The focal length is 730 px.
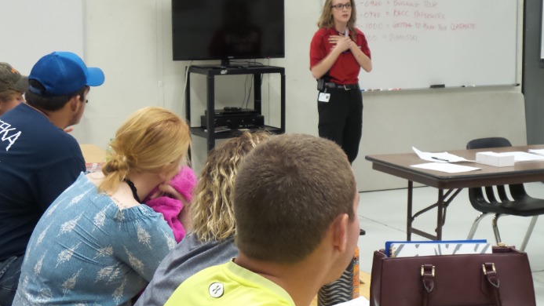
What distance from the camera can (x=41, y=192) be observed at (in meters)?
2.51

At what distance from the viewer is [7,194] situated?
2489 mm

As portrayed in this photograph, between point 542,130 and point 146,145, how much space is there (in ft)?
20.7

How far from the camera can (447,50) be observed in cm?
693

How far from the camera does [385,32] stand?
6.57 meters

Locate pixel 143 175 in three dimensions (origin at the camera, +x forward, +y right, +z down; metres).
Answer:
(2.14, -0.38, 0.07)

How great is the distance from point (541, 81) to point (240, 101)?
3.25 metres

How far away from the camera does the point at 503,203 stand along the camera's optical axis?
431cm

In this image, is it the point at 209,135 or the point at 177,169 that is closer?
the point at 177,169

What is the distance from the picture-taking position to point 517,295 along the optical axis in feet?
6.34

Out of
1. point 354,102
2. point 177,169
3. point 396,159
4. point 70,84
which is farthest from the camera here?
point 354,102

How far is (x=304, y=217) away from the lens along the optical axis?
1115 mm

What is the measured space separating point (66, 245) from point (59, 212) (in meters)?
0.10

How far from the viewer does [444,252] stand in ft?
6.29

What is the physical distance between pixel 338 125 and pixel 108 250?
3403 mm

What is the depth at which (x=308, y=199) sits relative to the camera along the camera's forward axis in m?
1.11

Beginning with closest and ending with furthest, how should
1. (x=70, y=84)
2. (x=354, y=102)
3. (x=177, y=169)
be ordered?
(x=177, y=169) → (x=70, y=84) → (x=354, y=102)

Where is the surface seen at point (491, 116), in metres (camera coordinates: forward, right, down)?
(7.27, 2.18, -0.36)

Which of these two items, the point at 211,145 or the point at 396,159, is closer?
the point at 396,159

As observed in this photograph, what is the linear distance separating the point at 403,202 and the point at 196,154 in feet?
6.11

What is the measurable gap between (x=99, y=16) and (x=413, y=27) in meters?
2.83

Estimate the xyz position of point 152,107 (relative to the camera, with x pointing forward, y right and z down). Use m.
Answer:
(2.15, -0.35, -0.13)

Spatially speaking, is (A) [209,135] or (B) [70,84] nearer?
(B) [70,84]
